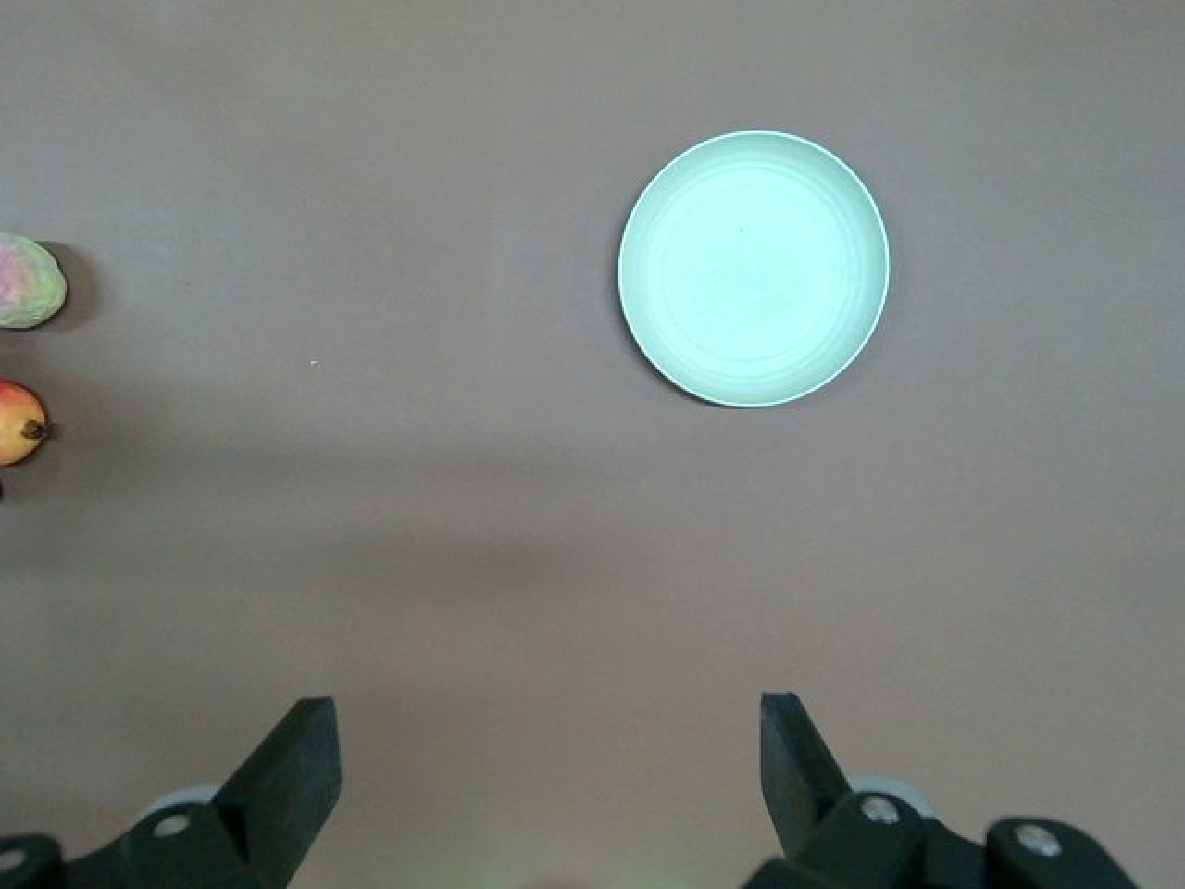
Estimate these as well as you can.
Is the round matte pale green plate more than 0.33 m in width? (Y/N)
N.
